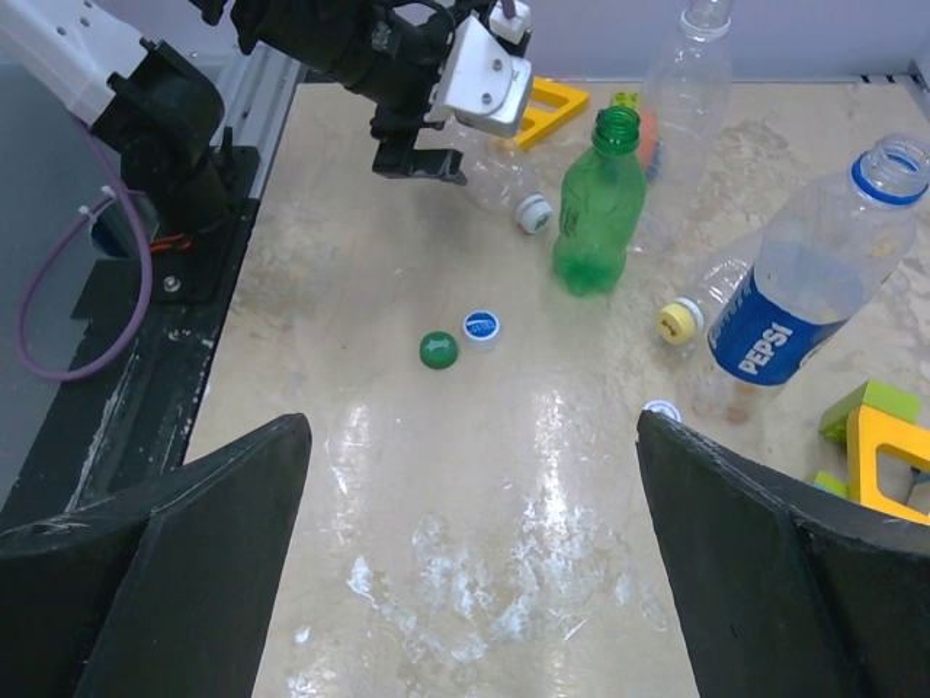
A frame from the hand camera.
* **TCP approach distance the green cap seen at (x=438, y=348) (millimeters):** 210
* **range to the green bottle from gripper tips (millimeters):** 293
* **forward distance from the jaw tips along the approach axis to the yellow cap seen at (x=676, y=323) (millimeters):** 209
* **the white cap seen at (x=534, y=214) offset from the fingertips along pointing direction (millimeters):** 339
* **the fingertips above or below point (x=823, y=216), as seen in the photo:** below
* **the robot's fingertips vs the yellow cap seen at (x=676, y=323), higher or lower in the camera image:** lower
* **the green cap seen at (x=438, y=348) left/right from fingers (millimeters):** left by 29
